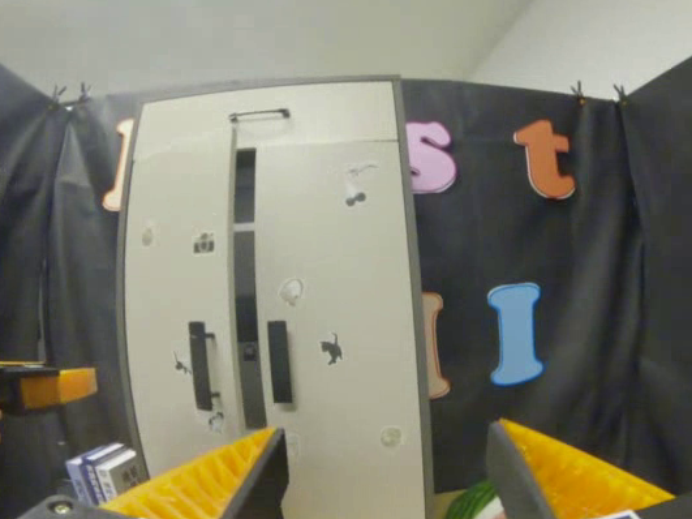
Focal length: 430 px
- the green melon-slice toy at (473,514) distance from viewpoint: 0.72m
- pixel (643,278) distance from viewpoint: 1.05m
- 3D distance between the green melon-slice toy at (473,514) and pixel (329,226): 0.75m
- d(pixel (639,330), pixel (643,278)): 0.18m
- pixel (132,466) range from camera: 0.74m
